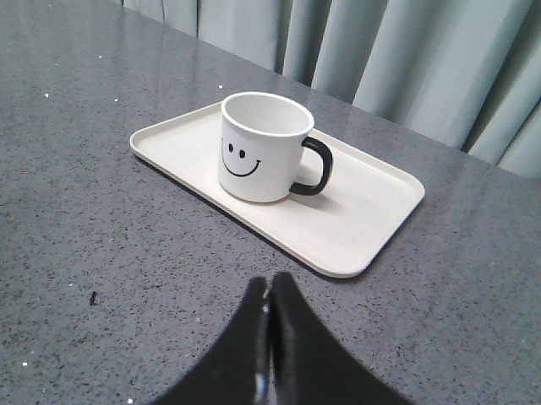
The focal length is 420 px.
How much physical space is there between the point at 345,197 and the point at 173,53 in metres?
0.46

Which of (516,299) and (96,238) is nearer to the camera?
(96,238)

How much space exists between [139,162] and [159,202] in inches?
2.96

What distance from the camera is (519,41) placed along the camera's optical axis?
551 mm

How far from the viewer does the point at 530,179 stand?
587 mm

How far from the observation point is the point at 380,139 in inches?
24.00

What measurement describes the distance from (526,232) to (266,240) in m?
0.31

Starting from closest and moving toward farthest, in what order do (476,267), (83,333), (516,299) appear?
(83,333) < (516,299) < (476,267)

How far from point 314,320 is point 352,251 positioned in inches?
12.61

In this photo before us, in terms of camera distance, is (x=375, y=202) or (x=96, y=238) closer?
(x=96, y=238)

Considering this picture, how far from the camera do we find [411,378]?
0.30 metres

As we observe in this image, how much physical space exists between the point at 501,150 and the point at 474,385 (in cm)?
39.7

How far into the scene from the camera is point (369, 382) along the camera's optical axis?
0.213 feet

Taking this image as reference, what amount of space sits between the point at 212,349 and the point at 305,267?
0.997ft

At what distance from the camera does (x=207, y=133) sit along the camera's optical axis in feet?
1.76

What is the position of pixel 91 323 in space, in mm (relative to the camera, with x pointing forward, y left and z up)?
(297, 125, -93)

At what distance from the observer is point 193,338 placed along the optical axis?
301mm

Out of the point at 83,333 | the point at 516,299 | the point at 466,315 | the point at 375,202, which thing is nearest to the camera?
the point at 83,333

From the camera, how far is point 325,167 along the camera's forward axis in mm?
410

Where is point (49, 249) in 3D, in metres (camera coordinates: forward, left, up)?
(0.344, 0.179, -0.047)

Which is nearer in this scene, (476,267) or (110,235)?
(110,235)

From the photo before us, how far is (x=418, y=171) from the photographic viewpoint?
0.55m

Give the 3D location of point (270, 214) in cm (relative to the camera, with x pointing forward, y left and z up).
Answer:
(42.3, -0.3, -2.2)
